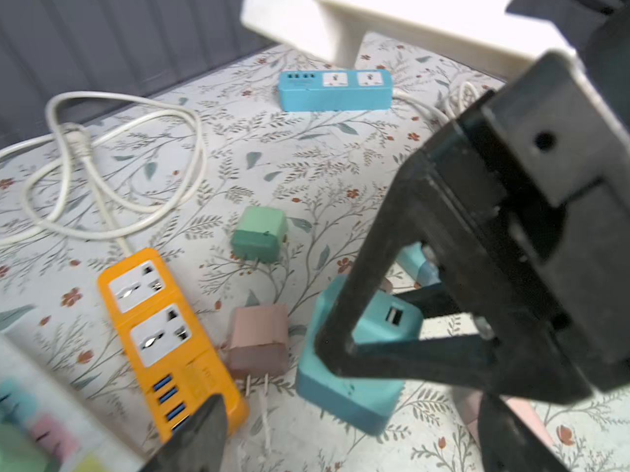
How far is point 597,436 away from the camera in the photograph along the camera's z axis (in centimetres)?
22.2

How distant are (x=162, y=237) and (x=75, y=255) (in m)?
0.08

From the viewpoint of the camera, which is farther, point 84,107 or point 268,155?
point 84,107

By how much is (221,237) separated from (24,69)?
0.34 m

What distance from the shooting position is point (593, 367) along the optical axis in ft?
0.22

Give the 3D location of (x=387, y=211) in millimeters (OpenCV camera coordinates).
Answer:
(18, -6, 80)

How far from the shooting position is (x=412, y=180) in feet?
0.23

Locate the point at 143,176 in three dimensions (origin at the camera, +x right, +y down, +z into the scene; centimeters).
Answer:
(-19.8, -6.7, 41.0)

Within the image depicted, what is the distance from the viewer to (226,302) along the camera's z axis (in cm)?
30.7

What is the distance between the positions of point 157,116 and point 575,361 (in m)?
0.52

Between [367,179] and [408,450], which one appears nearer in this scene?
[408,450]

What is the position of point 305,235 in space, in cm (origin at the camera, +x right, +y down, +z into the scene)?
(-0.8, -0.1, 34.5)

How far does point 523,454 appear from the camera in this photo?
0.07m

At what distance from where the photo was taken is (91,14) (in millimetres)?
449

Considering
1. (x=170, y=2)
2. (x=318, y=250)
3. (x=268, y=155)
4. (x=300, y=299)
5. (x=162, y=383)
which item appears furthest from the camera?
(x=170, y=2)

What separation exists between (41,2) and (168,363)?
43.6 cm

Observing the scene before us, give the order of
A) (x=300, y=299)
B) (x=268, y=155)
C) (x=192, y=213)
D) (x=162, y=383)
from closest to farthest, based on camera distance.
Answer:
1. (x=162, y=383)
2. (x=300, y=299)
3. (x=192, y=213)
4. (x=268, y=155)

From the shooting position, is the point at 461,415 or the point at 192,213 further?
the point at 192,213

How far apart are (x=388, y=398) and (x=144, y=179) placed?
0.38 meters

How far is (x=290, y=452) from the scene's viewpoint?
23.7cm

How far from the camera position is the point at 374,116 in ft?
1.50

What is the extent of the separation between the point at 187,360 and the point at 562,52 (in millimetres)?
262

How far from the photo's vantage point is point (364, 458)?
23.1 cm
